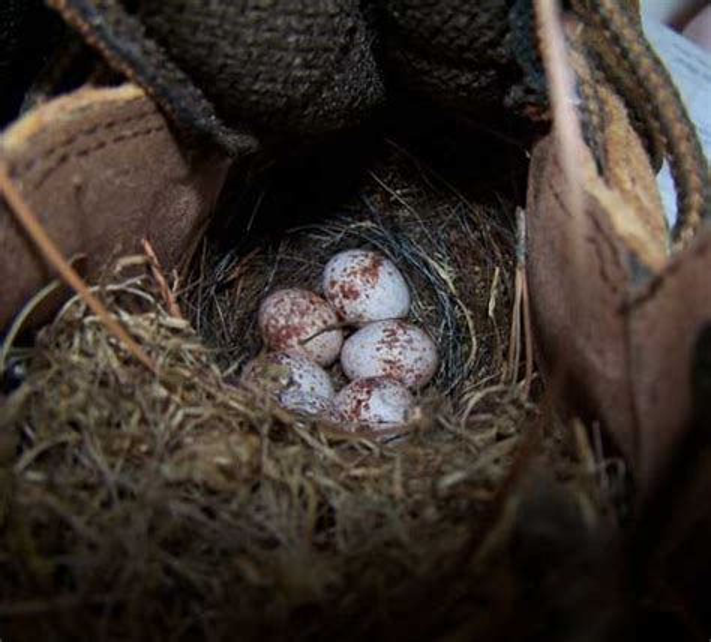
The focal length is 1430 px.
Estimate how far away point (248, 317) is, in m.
0.296
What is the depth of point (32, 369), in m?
0.226
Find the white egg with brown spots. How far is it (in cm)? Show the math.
Position in the image: (390, 353)
Edges: (342, 350), (438, 359)
Size in the image = √((438 - 342)² + (359 - 350)²) = 96 px
Physical size ≈ 1.9 cm
Distance = focal length · physical size / size in the image = 1430 · 1.9 / 96 = 28.3 cm
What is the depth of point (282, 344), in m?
0.287
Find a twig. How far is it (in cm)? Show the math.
Position in the image: (162, 281)
Edges: (144, 239), (179, 318)
Size in the image = √((179 - 144)² + (318 - 239)²) = 86 px
Physical size ≈ 1.5 cm
Distance = focal length · physical size / size in the image = 1430 · 1.5 / 86 = 24.9 cm
